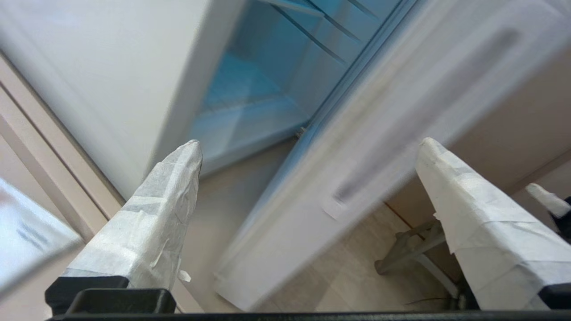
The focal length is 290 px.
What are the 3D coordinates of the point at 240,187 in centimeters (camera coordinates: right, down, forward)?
(-6.2, 3.3, 39.6)

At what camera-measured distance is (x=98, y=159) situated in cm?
28.6

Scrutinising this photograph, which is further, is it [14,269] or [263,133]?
[263,133]

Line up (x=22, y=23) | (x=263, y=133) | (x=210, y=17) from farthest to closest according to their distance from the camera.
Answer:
(x=263, y=133)
(x=22, y=23)
(x=210, y=17)

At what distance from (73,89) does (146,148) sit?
0.350 ft

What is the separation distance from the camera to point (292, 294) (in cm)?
126.4

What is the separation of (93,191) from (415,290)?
1.660m

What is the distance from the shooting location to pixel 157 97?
0.682ft

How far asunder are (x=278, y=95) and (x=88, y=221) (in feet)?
1.186

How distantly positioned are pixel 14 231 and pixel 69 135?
0.364ft

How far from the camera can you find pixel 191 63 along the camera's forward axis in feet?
0.621

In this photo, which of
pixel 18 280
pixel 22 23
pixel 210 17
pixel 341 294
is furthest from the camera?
pixel 341 294

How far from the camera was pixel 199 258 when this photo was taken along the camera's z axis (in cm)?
30.2

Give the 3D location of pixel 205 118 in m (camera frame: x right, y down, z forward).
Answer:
(-0.104, -0.058, 0.375)

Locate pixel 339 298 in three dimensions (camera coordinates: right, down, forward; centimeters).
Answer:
(25.6, 64.2, 136.7)

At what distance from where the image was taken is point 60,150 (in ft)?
0.897

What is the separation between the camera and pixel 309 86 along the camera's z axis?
508 mm

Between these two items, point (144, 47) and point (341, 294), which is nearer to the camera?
point (144, 47)

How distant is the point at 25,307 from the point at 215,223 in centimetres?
17.1

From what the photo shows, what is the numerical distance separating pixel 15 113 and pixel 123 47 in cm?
16.1

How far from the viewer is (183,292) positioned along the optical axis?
26.6 cm

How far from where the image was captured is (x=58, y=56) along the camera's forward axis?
0.264m

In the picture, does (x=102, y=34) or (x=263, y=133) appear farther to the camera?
(x=263, y=133)
